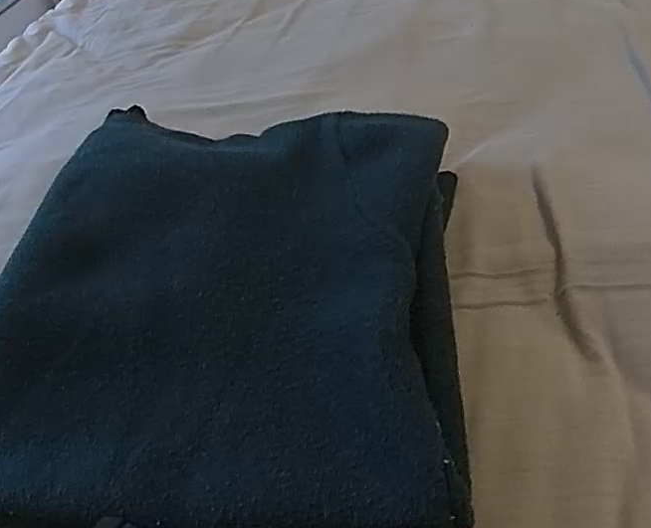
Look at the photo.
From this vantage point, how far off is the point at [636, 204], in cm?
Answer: 29.6 cm.
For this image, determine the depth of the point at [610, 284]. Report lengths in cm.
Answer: 25.9 cm.
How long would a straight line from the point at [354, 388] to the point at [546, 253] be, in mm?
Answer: 128 mm.
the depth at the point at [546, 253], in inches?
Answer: 11.1 in.
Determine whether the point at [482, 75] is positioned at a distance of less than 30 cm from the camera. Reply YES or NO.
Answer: NO.
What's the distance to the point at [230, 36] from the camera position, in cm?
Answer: 61.0 cm.
